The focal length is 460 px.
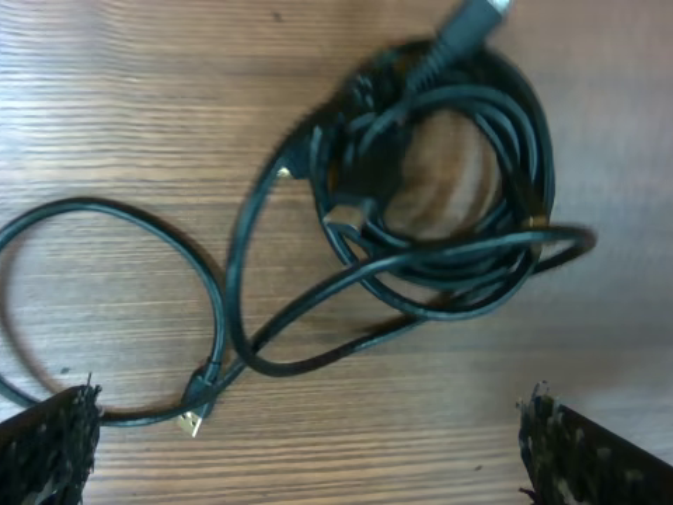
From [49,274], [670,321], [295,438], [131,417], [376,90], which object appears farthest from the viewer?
[670,321]

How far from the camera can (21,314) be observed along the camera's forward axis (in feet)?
0.638

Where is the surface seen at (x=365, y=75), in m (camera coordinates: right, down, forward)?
(0.011, -0.067, 0.172)

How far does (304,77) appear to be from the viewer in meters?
0.190

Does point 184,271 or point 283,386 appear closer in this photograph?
point 184,271

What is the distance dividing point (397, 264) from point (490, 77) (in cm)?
8.0

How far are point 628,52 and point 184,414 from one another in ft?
0.889

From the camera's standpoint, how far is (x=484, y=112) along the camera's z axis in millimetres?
176

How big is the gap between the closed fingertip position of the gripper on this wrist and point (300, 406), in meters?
0.145

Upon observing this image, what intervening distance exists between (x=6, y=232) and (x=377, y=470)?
0.718 feet

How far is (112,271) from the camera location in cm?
19.7

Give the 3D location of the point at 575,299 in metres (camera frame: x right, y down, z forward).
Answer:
(0.126, 0.025, 0.245)

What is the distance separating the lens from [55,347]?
0.660 feet

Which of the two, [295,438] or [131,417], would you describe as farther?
[295,438]

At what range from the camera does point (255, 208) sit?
0.201 meters

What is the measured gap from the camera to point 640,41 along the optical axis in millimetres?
212

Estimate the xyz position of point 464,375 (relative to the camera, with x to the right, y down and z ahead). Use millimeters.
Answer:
(68, 65, 245)

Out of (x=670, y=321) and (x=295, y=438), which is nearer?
(x=295, y=438)

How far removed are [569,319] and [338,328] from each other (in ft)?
0.413

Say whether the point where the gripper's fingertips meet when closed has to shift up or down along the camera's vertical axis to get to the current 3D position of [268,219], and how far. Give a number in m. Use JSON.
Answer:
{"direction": "up", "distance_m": 0.049}

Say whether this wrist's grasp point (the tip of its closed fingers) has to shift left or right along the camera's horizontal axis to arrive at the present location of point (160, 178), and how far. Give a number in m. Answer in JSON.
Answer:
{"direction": "left", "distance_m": 0.070}

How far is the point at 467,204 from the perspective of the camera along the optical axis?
0.717ft

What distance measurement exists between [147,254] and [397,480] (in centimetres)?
18.4

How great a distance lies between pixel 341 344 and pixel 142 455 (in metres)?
0.116

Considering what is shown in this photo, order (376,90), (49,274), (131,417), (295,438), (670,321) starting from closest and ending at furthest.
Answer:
(376,90) < (49,274) < (131,417) < (295,438) < (670,321)

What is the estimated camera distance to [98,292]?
19.8 centimetres

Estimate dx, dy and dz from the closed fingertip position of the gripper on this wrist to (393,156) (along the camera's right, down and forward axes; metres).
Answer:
(0.026, -0.069, 0.072)
